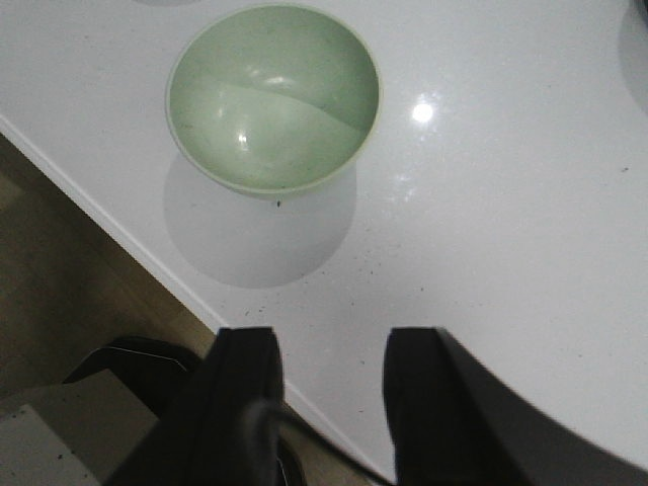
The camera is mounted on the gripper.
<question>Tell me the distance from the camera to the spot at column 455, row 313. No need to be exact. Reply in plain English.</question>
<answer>Close to 328 millimeters.</answer>
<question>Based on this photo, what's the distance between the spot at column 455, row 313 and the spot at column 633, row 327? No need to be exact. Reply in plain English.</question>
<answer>The distance is about 113 millimeters.</answer>
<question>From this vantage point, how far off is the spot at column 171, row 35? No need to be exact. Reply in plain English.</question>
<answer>It's about 398 millimeters away.</answer>
